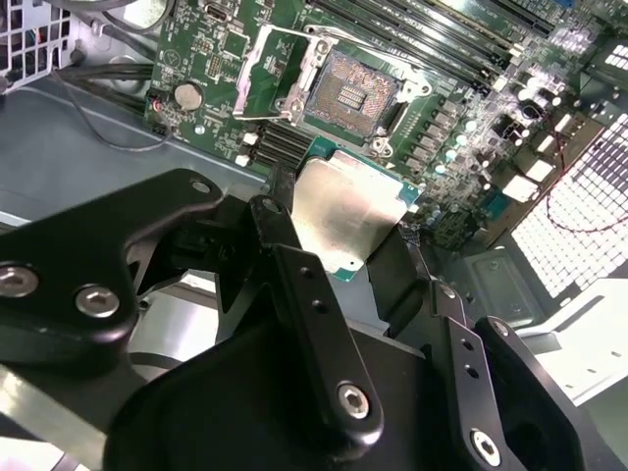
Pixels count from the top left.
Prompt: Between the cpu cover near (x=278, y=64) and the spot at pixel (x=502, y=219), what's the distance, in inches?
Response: 8.8

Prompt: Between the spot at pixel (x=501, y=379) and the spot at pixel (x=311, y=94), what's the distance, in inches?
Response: 9.5

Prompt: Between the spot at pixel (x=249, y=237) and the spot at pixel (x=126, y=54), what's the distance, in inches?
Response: 10.6

